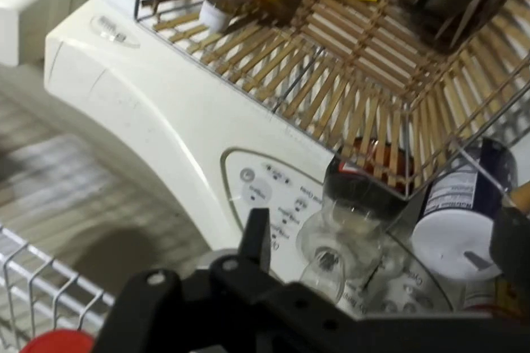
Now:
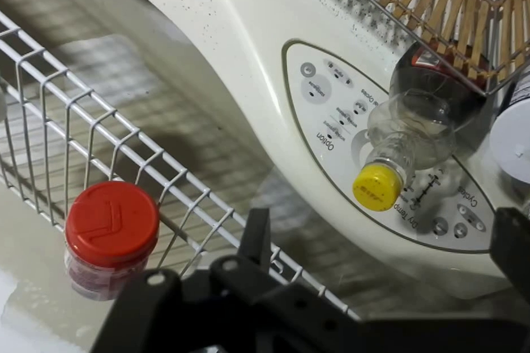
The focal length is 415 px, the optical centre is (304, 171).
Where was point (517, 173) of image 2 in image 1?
[443, 270]
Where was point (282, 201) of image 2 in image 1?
hidden
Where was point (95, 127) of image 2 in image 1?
[34, 283]
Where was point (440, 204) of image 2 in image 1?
[387, 287]
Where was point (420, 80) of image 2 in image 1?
[346, 189]
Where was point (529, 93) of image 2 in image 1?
[438, 204]
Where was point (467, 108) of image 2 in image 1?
[393, 209]
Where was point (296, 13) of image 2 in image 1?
[232, 122]
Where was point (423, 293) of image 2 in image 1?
out of view
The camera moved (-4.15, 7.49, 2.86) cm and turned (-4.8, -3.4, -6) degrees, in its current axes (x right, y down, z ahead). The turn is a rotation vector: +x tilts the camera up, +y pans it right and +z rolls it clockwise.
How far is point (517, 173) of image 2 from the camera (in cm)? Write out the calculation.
Same point in image 1: (443, 270)
Lens distortion: small
Without the rotation = (443, 270) rotated by (4.8, 3.4, 6) degrees = (459, 251)
Parallax in y = 251 - 173 = 78 px
Pixels from centre = 251 - 171 = 80 px
Depth = (focal length × move down - pixels from centre × move ahead) / parallax = (415 × 7.49 - 80 × 2.86) / 78 = (3108.35 - 228.8) / 78 = 2879.55 / 78 = 36.9 cm
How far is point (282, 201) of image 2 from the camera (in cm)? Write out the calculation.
Same point in image 1: hidden, so can't triangulate
Depth ≈ 77.4 cm
